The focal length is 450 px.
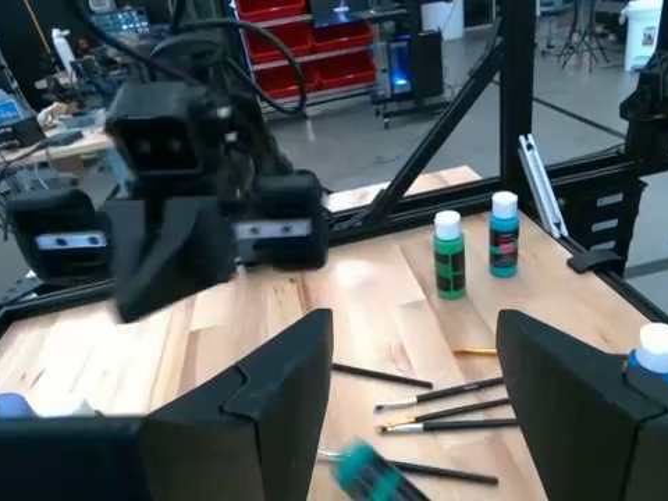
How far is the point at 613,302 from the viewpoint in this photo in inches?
17.62

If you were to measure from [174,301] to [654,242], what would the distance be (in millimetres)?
2213

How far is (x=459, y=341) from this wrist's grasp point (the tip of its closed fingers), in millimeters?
360

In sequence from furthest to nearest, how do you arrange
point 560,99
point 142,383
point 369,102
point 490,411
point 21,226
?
point 369,102, point 560,99, point 142,383, point 490,411, point 21,226

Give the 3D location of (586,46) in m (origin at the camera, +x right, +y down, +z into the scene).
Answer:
(2.742, -2.218, 4.635)

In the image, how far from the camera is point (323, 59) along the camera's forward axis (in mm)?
4102

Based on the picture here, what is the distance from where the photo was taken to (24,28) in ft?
12.508

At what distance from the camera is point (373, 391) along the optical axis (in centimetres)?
41.3

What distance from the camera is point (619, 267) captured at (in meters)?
0.500

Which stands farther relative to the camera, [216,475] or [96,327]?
[96,327]

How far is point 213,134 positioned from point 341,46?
4.069 meters

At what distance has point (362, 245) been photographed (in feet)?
2.097

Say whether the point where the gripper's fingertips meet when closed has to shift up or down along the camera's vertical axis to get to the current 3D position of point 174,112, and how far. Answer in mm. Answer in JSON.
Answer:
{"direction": "up", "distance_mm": 97}

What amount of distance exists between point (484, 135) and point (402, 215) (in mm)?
2792

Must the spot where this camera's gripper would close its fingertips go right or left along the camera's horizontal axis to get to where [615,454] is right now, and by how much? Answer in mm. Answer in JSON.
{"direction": "right", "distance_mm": 18}

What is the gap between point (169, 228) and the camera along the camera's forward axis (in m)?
0.262

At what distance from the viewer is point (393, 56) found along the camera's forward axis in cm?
377.3

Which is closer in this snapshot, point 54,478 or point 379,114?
point 54,478

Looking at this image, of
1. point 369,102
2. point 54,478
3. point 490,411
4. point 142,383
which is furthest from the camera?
point 369,102

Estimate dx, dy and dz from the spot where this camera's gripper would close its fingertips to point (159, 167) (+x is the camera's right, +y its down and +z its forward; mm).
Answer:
(-124, -70, 173)

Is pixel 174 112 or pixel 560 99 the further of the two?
pixel 560 99

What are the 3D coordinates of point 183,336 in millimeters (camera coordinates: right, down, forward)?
(-173, 99, 540)

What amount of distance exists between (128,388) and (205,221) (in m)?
0.296

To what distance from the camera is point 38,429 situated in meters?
0.037

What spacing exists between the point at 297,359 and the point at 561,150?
3.220 m

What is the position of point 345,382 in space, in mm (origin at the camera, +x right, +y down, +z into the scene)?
(12, 125, 430)

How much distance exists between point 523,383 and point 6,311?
716 millimetres
